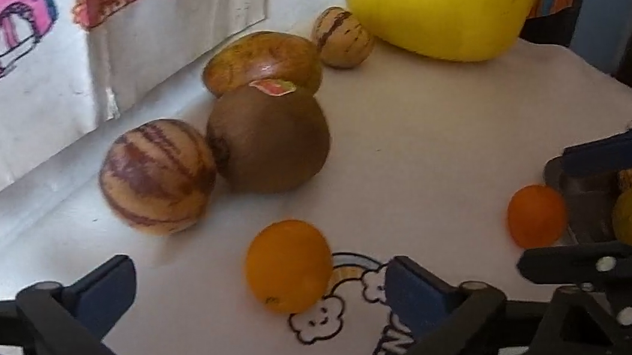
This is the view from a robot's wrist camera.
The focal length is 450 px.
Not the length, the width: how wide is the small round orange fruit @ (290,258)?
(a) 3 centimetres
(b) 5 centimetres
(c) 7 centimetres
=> (a)
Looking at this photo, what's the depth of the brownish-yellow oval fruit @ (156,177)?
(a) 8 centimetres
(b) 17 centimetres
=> (b)
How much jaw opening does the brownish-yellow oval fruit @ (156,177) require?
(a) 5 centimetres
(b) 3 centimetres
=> (a)
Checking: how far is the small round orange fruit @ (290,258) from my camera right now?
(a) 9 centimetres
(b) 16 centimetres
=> (b)
